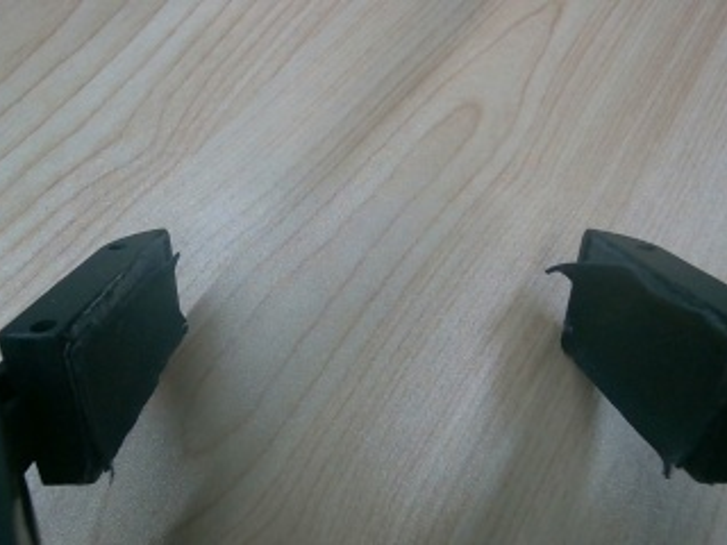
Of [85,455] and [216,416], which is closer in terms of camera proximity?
[85,455]

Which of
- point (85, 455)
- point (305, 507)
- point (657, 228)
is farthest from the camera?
point (657, 228)

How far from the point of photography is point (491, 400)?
99 millimetres

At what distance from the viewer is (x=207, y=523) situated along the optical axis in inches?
3.42

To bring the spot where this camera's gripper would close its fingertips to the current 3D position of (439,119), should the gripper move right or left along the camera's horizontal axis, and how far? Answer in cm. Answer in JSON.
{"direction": "right", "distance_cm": 2.0}

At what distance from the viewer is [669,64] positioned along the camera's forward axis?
0.14m

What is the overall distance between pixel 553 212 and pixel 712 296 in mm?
52

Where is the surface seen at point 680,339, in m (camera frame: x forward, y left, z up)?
(0.068, -0.042, -0.009)

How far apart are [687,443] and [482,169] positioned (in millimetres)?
73

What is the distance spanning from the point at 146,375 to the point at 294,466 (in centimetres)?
3.3

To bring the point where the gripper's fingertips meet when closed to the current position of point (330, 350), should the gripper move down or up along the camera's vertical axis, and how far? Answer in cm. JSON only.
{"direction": "down", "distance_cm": 2.1}

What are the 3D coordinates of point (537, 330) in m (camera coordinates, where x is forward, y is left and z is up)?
(0.105, -0.036, -0.012)

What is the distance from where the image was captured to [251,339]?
101mm

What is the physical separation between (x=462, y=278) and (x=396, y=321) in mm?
18

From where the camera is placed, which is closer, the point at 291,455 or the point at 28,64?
the point at 291,455

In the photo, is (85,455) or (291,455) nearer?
(85,455)

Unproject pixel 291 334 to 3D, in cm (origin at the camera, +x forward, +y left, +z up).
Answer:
(10.2, 1.5, -1.3)

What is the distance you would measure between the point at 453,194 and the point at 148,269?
7.1cm

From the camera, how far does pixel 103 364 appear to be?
64 mm

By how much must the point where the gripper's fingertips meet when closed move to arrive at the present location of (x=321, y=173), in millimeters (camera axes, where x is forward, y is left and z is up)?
(10, 9, 19)

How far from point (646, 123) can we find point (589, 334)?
0.242 ft

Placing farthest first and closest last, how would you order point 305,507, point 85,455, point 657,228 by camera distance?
point 657,228, point 305,507, point 85,455

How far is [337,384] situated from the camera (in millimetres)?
98

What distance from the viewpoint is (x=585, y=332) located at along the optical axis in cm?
8.7

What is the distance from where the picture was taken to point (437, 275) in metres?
0.11

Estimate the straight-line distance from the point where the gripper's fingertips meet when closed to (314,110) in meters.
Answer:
0.04

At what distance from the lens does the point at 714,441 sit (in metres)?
0.07
